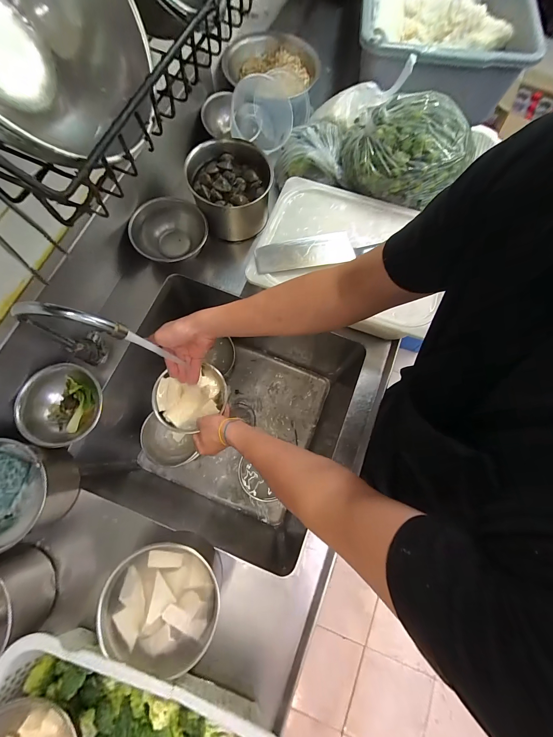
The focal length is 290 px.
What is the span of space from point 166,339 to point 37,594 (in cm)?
48.4

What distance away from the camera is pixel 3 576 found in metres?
0.47

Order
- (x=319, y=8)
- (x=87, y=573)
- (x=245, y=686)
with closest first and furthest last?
(x=245, y=686) < (x=87, y=573) < (x=319, y=8)

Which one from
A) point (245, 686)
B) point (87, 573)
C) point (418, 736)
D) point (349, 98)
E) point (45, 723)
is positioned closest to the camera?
point (45, 723)

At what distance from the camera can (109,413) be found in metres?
0.79

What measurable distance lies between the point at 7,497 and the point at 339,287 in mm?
646

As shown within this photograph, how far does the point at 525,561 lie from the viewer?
0.17 meters

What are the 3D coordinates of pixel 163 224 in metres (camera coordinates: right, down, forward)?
(-0.267, -0.340, 0.681)

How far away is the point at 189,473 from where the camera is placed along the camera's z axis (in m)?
0.89

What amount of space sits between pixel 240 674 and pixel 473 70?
4.424 feet

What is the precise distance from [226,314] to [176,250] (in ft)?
1.07

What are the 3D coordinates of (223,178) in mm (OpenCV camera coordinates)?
(-121, -438, 666)

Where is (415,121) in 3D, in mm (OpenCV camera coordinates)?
(277, -493, 575)

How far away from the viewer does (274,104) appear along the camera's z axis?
741 millimetres

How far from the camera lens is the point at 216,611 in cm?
45.9

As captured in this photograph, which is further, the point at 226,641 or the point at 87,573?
the point at 87,573

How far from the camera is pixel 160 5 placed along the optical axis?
254 millimetres

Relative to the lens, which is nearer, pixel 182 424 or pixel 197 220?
pixel 182 424

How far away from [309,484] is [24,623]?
0.52 m

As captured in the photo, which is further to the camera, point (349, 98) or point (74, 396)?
point (349, 98)

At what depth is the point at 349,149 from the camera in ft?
2.13

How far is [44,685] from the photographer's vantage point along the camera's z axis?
43.0 cm

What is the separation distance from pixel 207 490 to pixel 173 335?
58.5 centimetres
